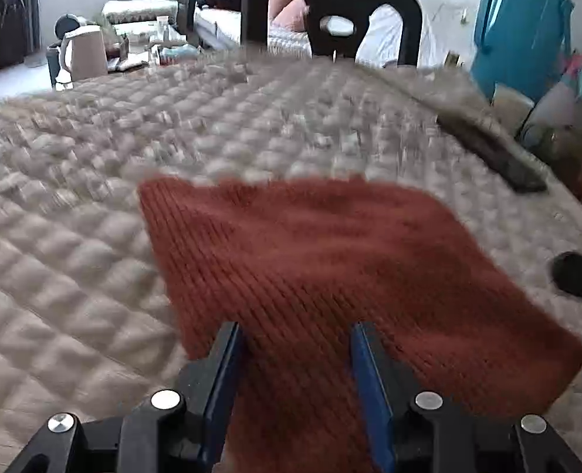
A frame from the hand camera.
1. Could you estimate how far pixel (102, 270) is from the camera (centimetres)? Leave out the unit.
18.6
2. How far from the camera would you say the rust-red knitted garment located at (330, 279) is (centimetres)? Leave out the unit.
14.3
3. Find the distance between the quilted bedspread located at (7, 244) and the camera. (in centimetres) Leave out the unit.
18.2
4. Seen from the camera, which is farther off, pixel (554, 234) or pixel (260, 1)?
pixel (260, 1)
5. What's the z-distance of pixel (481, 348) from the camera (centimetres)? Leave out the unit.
13.2
